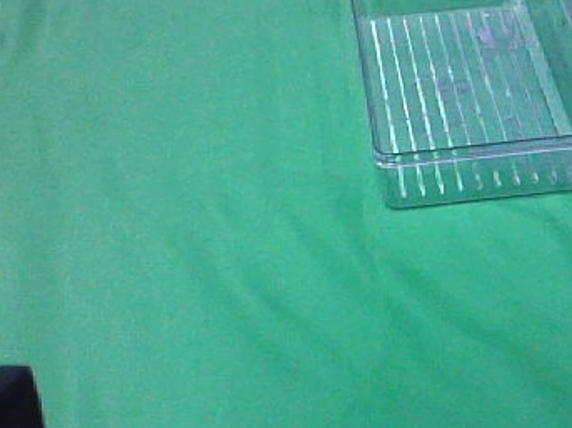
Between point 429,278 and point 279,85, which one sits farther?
point 279,85

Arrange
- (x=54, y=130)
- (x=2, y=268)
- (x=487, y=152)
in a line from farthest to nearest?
1. (x=54, y=130)
2. (x=2, y=268)
3. (x=487, y=152)

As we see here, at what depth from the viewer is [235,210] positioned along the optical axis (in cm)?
47.0

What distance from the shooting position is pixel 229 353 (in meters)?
0.41

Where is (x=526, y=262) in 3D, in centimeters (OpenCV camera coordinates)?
(12.7, 2.6, 42.6)

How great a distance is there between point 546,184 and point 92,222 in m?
0.26

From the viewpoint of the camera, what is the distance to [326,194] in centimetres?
47.1

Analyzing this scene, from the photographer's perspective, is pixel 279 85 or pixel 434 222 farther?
pixel 279 85

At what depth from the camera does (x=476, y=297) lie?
416mm

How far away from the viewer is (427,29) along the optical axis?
21.78 inches

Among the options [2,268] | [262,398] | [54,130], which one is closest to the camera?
[262,398]

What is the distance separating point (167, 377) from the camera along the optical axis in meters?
0.41

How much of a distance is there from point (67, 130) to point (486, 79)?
26.3cm

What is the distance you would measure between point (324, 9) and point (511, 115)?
0.16 meters

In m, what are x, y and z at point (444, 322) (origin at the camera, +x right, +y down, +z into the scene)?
(0.080, 0.055, 0.410)

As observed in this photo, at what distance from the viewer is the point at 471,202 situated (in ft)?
1.49

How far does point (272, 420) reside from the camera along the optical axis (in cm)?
38.8

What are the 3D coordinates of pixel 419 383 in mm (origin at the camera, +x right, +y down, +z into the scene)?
(64, 81, 390)

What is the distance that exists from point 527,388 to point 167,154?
25.1 cm

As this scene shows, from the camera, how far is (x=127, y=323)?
1.412ft

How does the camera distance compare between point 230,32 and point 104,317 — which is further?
point 230,32

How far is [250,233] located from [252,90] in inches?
4.58

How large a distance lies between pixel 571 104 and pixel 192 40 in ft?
0.84
